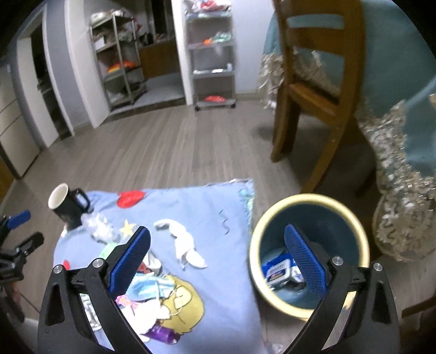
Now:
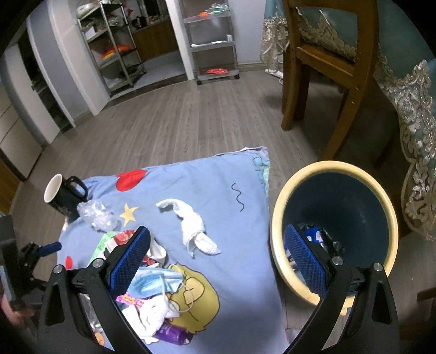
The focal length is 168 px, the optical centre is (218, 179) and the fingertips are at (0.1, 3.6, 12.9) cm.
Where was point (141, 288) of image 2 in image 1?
[138, 291]
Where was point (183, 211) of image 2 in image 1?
[177, 231]
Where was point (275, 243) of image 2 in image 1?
[253, 262]
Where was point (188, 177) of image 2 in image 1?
[182, 202]
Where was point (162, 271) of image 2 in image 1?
[157, 278]
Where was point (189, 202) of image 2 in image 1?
[183, 223]
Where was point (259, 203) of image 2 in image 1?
[240, 228]
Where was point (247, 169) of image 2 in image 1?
[233, 199]
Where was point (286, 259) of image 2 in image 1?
[263, 276]
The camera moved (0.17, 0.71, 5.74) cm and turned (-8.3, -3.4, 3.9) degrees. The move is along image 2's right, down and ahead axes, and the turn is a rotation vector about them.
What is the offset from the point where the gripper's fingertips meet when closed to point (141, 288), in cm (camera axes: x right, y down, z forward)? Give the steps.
In image 1: (138, 291)
Lens distortion: too large to triangulate
Depth by eye ≈ 18.1 cm
Right of the camera ≈ -10.8 cm
Down from the camera ≈ 15.3 cm
Offset = (right, down, depth) - fingertips = (-10.8, 15.3, 18.1) - (0.1, 3.6, 12.9) = (-10.9, 11.7, 5.2) cm
Between the fingers? no
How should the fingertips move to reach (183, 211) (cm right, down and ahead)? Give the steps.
In image 1: (177, 231)
Lens distortion: small
Without the rotation = (177, 231) rotated by (8.3, 3.4, -3.9) degrees = (191, 207)
Shift in x = 191 - 183 = 8 px, too small to triangulate
Depth by eye ≈ 27.5 cm
Right of the camera ≈ -5.9 cm
Down from the camera ≈ 5.3 cm
Offset = (right, down, depth) - fingertips = (-5.9, 5.3, 27.5) - (0.1, 3.6, 12.9) = (-6.0, 1.7, 14.6) cm
Between the fingers? no
